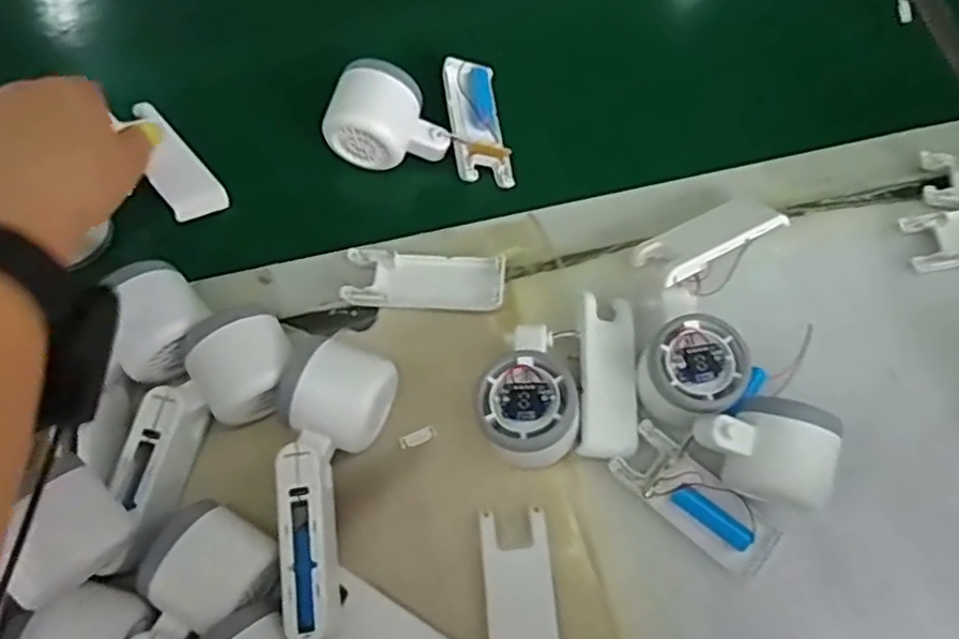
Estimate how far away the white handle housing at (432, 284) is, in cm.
46.9
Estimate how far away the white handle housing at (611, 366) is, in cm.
44.2
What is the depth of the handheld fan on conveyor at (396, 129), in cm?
49.6
